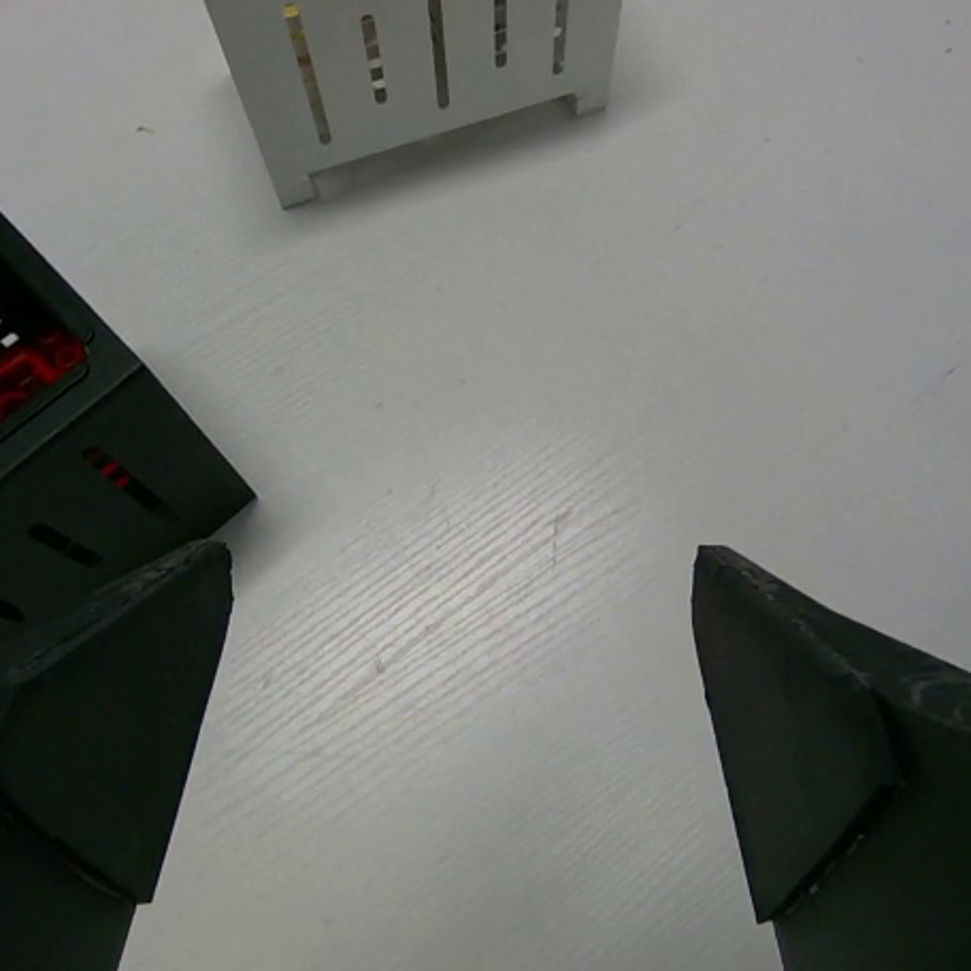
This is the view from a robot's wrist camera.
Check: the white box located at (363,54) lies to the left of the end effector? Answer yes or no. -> Yes
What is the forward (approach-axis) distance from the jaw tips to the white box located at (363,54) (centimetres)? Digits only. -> 30.0
